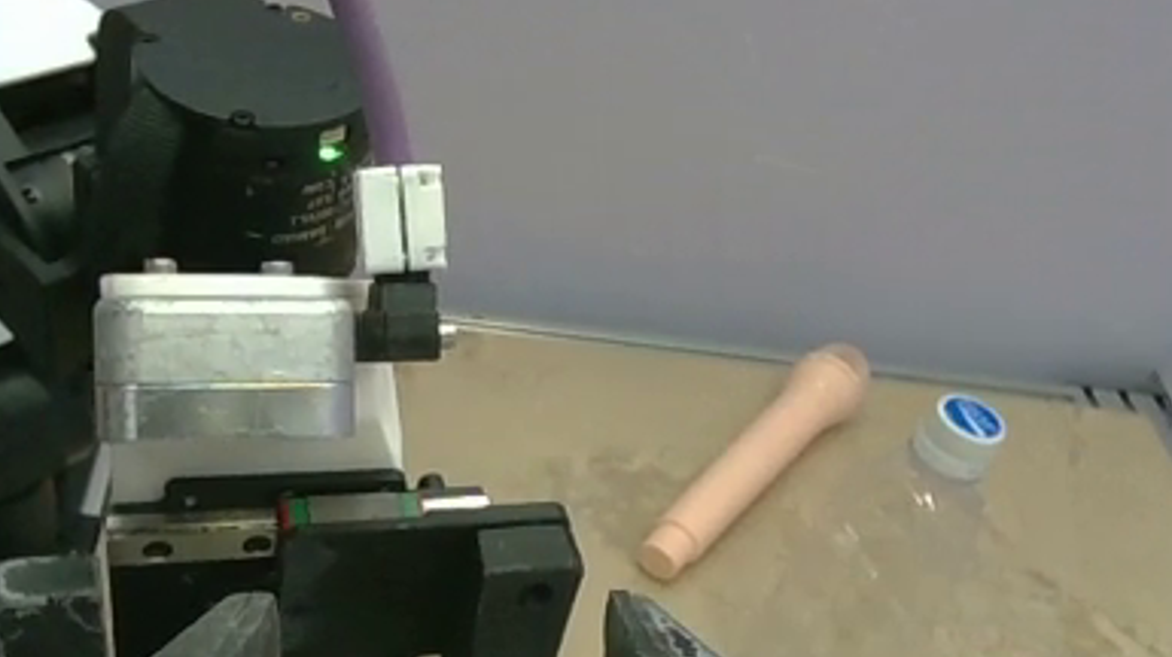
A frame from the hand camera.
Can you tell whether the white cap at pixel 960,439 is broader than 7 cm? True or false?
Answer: false
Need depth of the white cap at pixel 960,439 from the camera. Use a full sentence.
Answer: The distance from the camera to the white cap at pixel 960,439 comes out to 48.4 cm.
